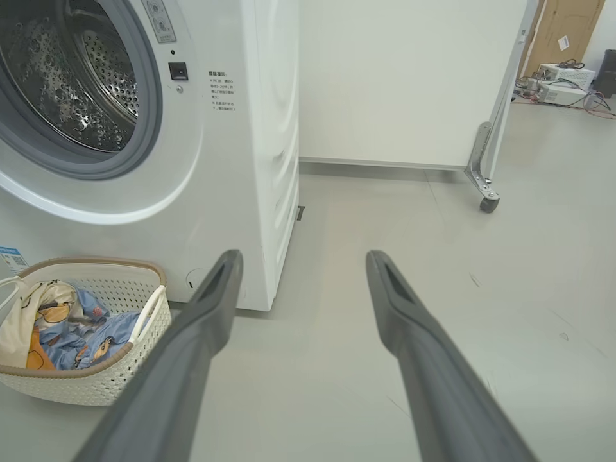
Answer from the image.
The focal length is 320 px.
Looking at this photo, is pixel column 76, row 399 or pixel column 532, row 67 farther from where the picture was taken? Return JSON. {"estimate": "pixel column 532, row 67"}
What distance separates pixel column 214, row 324 from the camera? Answer in millimetres. Return JSON. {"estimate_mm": 82}
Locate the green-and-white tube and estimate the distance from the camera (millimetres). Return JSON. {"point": null, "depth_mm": null}
